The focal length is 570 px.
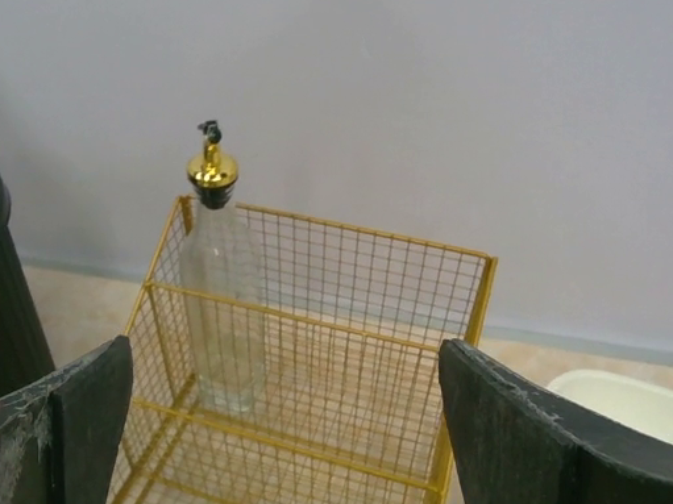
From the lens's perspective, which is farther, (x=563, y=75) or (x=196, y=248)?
(x=563, y=75)

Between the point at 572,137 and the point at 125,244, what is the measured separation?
544 millimetres

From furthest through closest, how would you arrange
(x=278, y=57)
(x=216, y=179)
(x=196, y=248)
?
(x=278, y=57) → (x=196, y=248) → (x=216, y=179)

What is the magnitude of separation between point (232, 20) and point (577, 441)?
537 millimetres

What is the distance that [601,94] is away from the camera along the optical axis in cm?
52.8

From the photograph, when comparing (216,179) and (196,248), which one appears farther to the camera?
(196,248)

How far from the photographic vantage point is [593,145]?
55.9 centimetres

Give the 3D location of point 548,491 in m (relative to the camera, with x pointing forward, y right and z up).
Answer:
(0.086, 0.032, -0.036)

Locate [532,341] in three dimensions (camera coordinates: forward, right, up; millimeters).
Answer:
(696, 234, -108)

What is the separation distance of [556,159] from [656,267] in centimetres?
17.5

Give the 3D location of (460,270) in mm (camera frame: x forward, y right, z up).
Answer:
(677, 143, -22)

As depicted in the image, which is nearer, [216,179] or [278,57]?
[216,179]

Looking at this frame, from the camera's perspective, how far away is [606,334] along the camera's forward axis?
27.39 inches

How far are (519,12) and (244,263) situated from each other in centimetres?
31.6

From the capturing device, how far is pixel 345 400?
59.8cm

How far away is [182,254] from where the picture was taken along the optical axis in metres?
0.433

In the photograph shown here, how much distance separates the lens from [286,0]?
0.522m

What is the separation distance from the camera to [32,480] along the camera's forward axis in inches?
3.45

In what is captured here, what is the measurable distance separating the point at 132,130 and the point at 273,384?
1.065 ft

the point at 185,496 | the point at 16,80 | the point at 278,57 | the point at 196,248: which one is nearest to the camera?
the point at 196,248

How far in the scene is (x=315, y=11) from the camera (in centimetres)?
52.3

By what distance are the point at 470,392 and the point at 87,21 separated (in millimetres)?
582

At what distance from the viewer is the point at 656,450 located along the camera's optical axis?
0.271 feet
